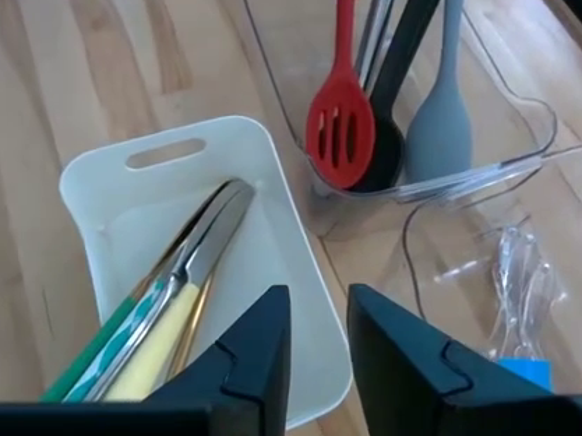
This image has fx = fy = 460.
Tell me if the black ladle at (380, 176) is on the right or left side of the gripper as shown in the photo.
right
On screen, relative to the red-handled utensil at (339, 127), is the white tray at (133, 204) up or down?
down
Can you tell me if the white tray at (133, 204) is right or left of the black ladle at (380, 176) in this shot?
left
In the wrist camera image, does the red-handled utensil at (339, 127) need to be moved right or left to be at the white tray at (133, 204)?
left
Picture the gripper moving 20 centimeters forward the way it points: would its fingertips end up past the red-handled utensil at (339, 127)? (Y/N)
N
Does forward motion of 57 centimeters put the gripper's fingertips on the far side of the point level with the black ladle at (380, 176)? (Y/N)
Y
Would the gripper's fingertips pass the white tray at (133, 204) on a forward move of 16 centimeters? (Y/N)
N
